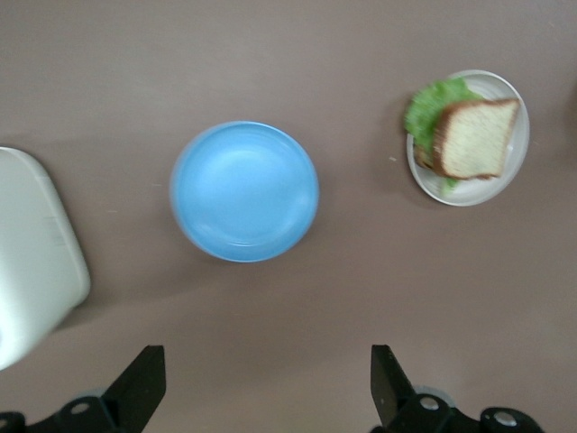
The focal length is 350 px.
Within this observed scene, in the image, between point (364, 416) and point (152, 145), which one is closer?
point (152, 145)

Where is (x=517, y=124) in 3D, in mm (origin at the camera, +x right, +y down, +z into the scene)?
(353, -149, 540)

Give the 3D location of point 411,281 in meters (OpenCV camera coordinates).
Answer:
(0.206, 0.105, 0.597)

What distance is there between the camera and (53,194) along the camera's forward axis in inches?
17.86

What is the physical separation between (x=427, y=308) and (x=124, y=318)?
0.503 metres

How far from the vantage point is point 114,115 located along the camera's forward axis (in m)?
0.457

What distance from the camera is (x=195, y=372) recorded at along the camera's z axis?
0.571m

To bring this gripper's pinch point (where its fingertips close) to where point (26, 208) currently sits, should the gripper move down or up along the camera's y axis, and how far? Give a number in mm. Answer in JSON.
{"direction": "up", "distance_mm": 75}

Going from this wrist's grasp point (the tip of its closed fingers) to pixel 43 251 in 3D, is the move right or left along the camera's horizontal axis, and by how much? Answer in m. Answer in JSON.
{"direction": "left", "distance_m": 0.278}

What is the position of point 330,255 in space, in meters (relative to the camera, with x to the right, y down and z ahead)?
(0.062, 0.057, 0.560)

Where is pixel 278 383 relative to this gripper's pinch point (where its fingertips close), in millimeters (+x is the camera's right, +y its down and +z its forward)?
(-13, 221, 439)

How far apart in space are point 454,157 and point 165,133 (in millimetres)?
398

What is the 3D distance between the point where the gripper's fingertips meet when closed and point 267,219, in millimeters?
363

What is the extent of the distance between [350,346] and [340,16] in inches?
20.42

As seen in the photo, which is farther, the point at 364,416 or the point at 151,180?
the point at 364,416

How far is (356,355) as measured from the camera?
0.616 m

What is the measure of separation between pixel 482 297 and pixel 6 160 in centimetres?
74.5

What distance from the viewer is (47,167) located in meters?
0.459

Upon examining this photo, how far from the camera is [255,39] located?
463mm

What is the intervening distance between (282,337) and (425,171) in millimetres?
354

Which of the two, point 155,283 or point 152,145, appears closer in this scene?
point 152,145

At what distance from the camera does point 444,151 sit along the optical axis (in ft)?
1.539

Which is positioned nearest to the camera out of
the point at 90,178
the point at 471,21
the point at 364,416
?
the point at 90,178

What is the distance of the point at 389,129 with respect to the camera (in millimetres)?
527

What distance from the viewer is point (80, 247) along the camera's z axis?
492 mm

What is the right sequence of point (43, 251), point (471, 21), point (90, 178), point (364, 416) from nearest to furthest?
point (43, 251) → point (90, 178) → point (471, 21) → point (364, 416)

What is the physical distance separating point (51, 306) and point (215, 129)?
287mm
